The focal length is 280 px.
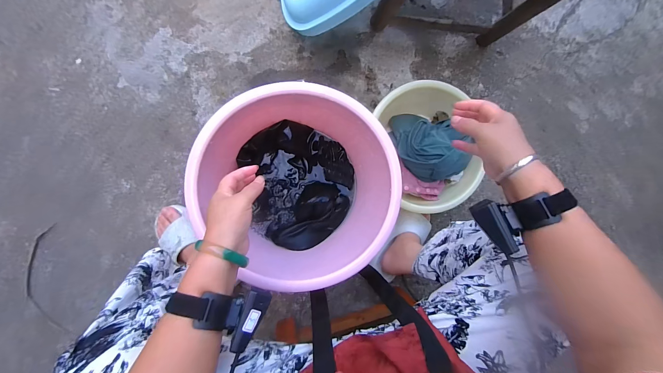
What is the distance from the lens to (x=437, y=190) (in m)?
0.728

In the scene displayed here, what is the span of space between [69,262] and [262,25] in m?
0.735

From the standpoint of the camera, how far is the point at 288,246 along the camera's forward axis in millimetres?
580

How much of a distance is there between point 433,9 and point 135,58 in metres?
0.788

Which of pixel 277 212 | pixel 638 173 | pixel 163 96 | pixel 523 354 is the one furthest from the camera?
pixel 638 173

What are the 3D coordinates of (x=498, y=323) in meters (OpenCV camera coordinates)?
(0.241, 0.197, 0.405)

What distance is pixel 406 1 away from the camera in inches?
30.58

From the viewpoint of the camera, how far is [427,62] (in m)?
0.788

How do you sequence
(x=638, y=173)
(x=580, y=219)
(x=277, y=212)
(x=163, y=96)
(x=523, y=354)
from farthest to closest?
(x=638, y=173) > (x=163, y=96) > (x=277, y=212) > (x=523, y=354) > (x=580, y=219)

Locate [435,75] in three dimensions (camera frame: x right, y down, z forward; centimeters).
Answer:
(29.2, -31.2, 79.1)

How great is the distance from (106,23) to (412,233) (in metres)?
0.887

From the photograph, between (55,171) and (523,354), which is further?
(55,171)

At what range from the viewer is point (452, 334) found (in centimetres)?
42.4

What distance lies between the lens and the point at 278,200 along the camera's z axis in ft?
1.988

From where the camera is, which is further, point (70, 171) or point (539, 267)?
point (70, 171)

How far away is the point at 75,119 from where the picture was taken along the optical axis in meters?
0.655

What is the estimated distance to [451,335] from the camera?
425mm

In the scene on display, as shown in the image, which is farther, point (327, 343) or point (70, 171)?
point (70, 171)

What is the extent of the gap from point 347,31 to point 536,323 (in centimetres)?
73.2

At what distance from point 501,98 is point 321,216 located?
644 millimetres

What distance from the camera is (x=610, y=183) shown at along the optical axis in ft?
2.891

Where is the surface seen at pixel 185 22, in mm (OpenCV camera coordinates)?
(-356, -399, 688)

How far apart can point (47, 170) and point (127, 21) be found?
392 mm
